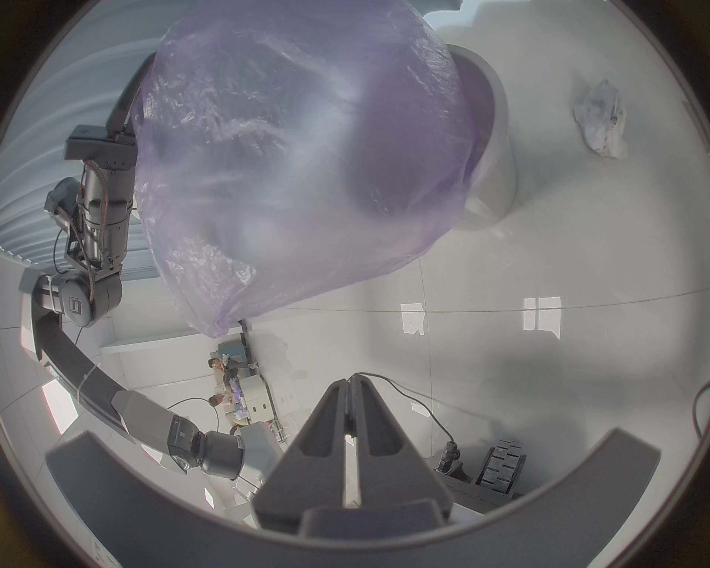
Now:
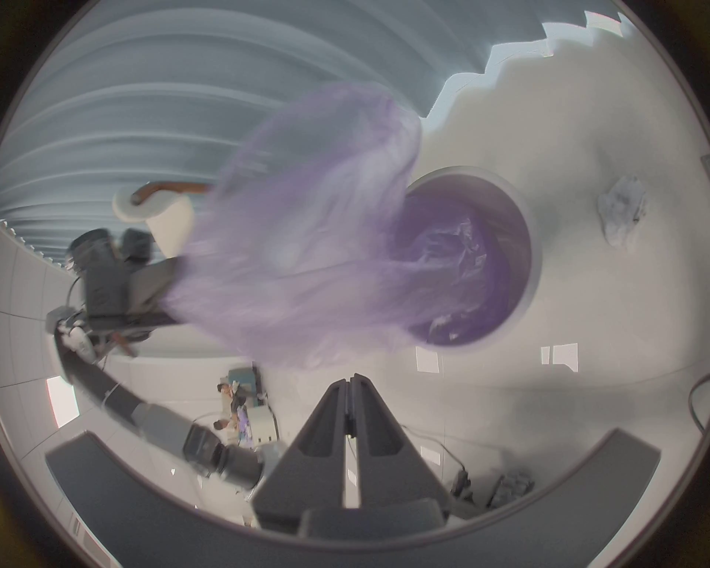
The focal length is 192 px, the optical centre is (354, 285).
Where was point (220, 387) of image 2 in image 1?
[211, 362]
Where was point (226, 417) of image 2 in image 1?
[221, 391]
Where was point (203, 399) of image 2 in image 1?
[196, 377]
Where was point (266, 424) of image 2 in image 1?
[259, 393]
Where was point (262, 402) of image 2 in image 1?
[253, 371]
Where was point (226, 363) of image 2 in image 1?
[214, 337]
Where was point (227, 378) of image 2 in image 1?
[217, 352]
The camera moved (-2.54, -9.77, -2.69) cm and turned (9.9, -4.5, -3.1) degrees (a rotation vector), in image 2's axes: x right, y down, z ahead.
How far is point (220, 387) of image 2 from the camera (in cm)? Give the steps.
Same point in image 1: (211, 362)
Lens distortion: too large to triangulate
Estimated depth ≈ 275.1 cm
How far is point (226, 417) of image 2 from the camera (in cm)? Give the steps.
Same point in image 1: (221, 391)
Lens distortion: too large to triangulate
Estimated depth ≈ 259.3 cm
